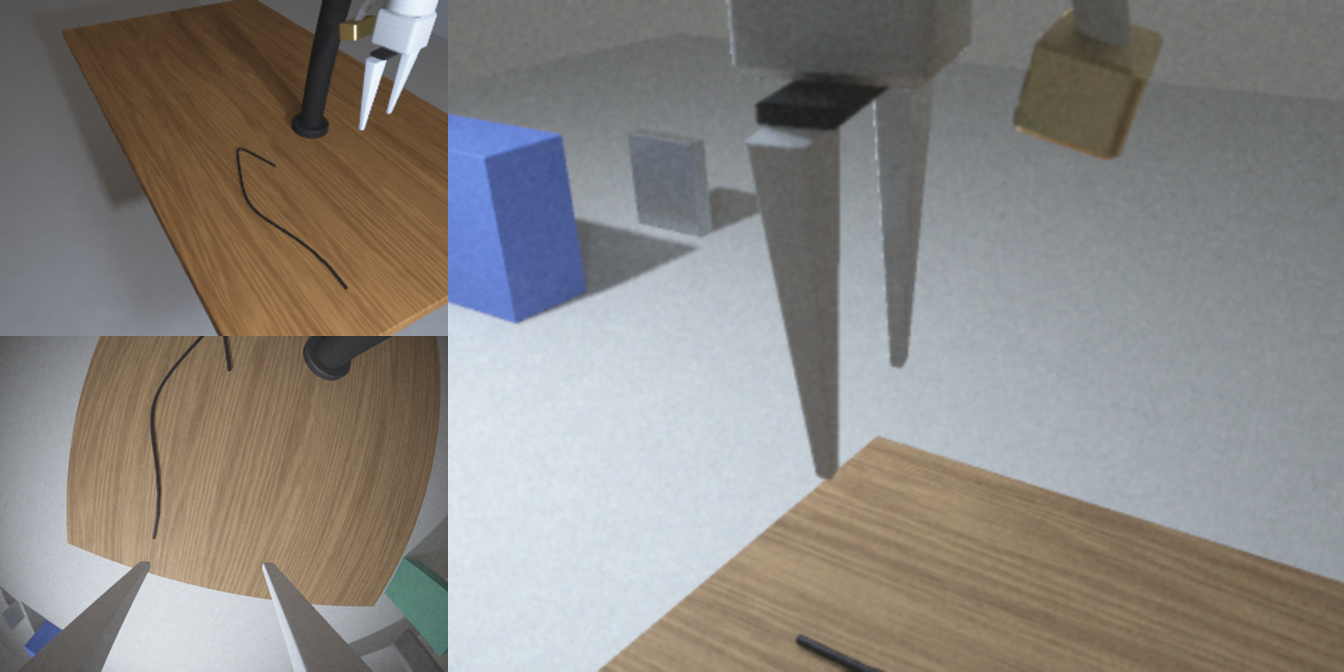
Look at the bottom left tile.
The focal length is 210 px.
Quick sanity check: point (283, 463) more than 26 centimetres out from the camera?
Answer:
Yes.
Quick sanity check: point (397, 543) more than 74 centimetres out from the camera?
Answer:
No.
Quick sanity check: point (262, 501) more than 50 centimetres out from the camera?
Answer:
No.
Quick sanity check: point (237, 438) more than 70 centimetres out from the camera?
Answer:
No.
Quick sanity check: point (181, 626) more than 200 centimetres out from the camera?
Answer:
No.
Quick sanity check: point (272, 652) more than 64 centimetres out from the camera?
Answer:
Yes.
